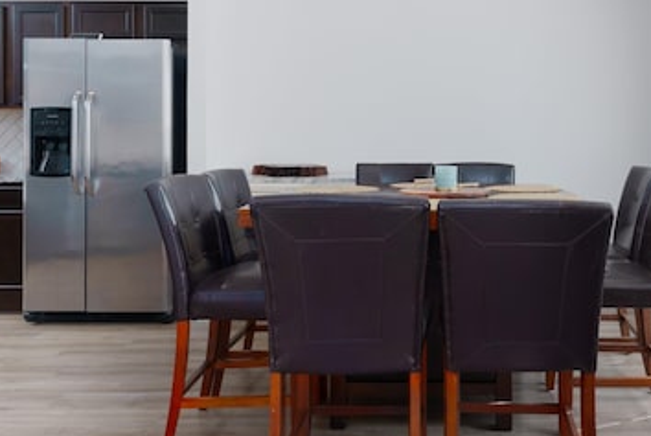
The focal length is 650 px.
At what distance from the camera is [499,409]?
209cm

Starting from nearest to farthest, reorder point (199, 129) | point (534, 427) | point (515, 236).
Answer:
point (515, 236)
point (534, 427)
point (199, 129)

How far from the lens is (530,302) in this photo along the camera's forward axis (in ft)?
5.60

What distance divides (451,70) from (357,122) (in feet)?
2.56

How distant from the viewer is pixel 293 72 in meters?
4.68

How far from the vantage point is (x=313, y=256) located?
1.71 metres

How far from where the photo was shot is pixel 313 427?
2.64m

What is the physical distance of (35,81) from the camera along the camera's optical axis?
13.8ft

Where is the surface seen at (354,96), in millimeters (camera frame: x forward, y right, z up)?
(4659, 213, 889)

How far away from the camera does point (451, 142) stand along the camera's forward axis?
4.63m

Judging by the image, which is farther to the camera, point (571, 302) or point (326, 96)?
point (326, 96)

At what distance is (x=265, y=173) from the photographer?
13.8 feet

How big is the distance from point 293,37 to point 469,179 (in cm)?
190

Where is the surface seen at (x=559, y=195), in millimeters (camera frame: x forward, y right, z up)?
(2571, 962, 91)

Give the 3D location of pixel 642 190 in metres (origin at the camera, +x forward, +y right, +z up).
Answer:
(2.82, 1.44, 0.12)

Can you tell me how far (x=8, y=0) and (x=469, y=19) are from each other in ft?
10.8

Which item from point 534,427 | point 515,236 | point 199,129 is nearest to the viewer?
point 515,236

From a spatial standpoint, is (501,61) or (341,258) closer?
(341,258)

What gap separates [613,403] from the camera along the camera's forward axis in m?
2.78

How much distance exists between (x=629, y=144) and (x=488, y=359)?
3397mm

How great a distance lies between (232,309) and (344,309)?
2.22 ft

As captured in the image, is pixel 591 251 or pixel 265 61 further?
pixel 265 61

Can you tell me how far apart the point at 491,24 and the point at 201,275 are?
3094 mm
